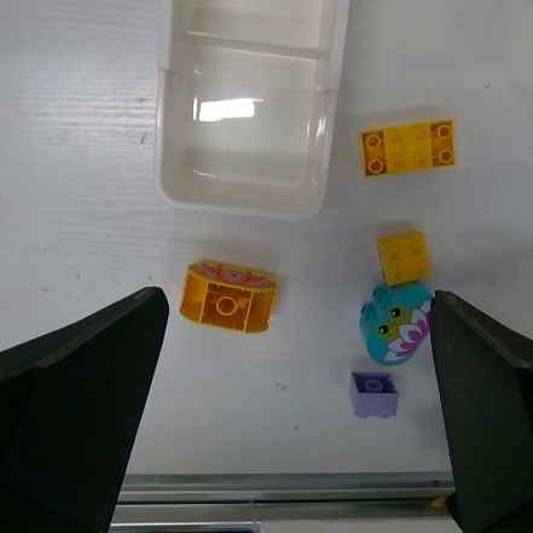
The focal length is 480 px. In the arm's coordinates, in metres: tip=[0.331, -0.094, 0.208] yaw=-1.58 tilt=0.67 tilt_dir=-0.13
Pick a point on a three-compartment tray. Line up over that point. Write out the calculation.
Three-compartment tray: at (254, 22)
Spot straight below the gripper: (278, 211)
Error right in the picture ~ -0.014 m
Error up in the picture ~ 0.123 m
Picture right, in the arm's axes = (cos(yaw), sin(yaw)) = (cos(-1.58), sin(-1.58)) = (-0.009, -1.000)
Picture up, in the arm's axes = (-sin(yaw), cos(yaw)) = (1.000, -0.009)
Move = error right * picture right + error up * picture up = -0.014 * (-0.009, -1.000) + 0.123 * (1.000, -0.009) = (0.123, 0.013) m
Target = tip + move = (0.331, -0.094) + (0.123, 0.013) = (0.454, -0.081) m
Distance to move = sqrt(0.123**2 + 0.013**2) = 0.124 m
Lined up before moving (within 0.02 m)? 0.124 >= 0.02, so no
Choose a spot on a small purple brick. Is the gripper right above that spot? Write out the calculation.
Small purple brick: at (372, 388)
Spot straight below the gripper: (278, 211)
Error right in the picture ~ 0.069 m
Error up in the picture ~ -0.133 m
Picture right, in the arm's axes = (cos(yaw), sin(yaw)) = (cos(-1.58), sin(-1.58)) = (-0.009, -1.000)
Picture up, in the arm's axes = (-sin(yaw), cos(yaw)) = (1.000, -0.009)
Move = error right * picture right + error up * picture up = 0.069 * (-0.009, -1.000) + (-0.133) * (1.000, -0.009) = (-0.134, -0.068) m
Target = tip + move = (0.331, -0.094) + (-0.134, -0.068) = (0.197, -0.162) m
Distance to move = sqrt((-0.134)**2 + (-0.068)**2) = 0.150 m
Lined up (within 0.02 m)? 0.150 >= 0.02, so no
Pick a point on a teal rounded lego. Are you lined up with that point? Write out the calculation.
Teal rounded lego: at (397, 318)
Spot straight below the gripper: (278, 211)
Error right in the picture ~ 0.082 m
Error up in the picture ~ -0.072 m
Picture right, in the arm's axes = (cos(yaw), sin(yaw)) = (cos(-1.58), sin(-1.58)) = (-0.009, -1.000)
Picture up, in the arm's axes = (-sin(yaw), cos(yaw)) = (1.000, -0.009)
Move = error right * picture right + error up * picture up = 0.082 * (-0.009, -1.000) + (-0.072) * (1.000, -0.009) = (-0.073, -0.081) m
Target = tip + move = (0.331, -0.094) + (-0.073, -0.081) = (0.258, -0.175) m
Distance to move = sqrt((-0.073)**2 + (-0.081)**2) = 0.109 m
Lined up (within 0.02 m)? 0.109 >= 0.02, so no
